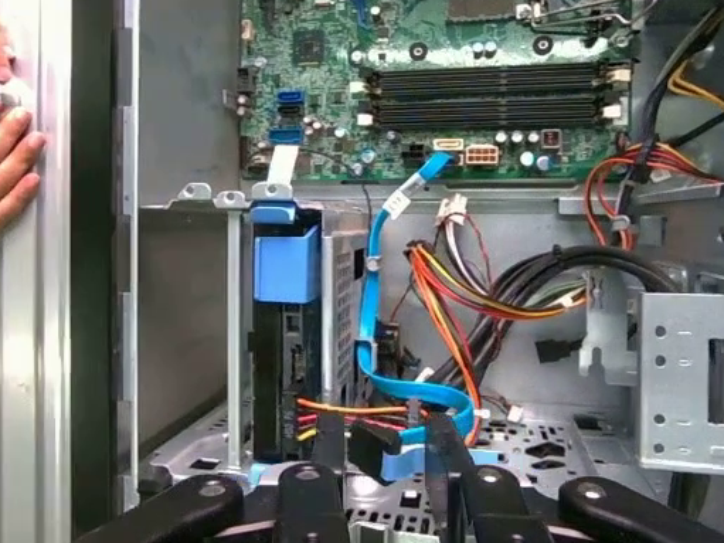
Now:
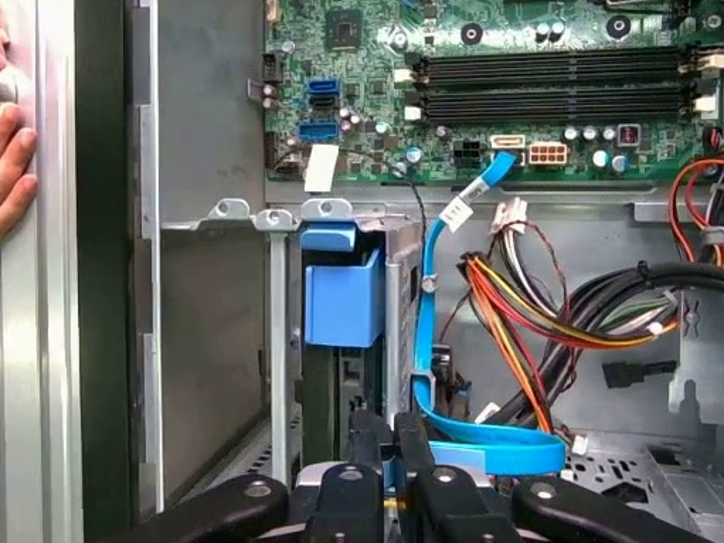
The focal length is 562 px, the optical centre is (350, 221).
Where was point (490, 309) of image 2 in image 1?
[426, 287]
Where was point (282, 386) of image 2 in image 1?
[237, 341]
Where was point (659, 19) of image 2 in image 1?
[577, 39]
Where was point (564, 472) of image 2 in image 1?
[497, 434]
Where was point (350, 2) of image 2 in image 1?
[314, 23]
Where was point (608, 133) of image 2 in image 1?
[533, 137]
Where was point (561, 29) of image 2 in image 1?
[494, 47]
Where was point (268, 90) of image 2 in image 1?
[242, 99]
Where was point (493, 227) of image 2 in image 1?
[437, 220]
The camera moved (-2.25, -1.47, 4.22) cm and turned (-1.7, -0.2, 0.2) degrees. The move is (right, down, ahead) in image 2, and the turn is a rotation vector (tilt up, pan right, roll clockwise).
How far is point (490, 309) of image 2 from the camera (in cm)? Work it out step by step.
Same point in image 1: (426, 287)
Lens distortion: small
Without the rotation = (426, 287) rotated by (1.7, 0.2, -0.2) degrees = (428, 270)
Parallax in x = 428 − 490 = -62 px
Pixels from centre = 428 − 350 = 78 px
Depth = (focal length × move right − pixels from centre × move ahead) / parallax = (562 × (-2.25) − 78 × 4.22) / (-62) = (-1264.5 − 329.16) / (-62) = -1593.66 / (-62) = 25.7 cm
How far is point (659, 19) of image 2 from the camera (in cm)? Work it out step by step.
Same point in image 1: (577, 39)
Lens distortion: small
Without the rotation = (577, 39) rotated by (1.7, 0.2, -0.2) degrees = (581, 19)
Parallax in x = 581 − 659 = -78 px
Pixels from centre = 581 − 350 = 231 px
Depth = (focal length × move right − pixels from centre × move ahead) / parallax = (562 × (-2.25) − 231 × 4.22) / (-78) = (-1264.5 − 974.82) / (-78) = -2239.32 / (-78) = 28.7 cm
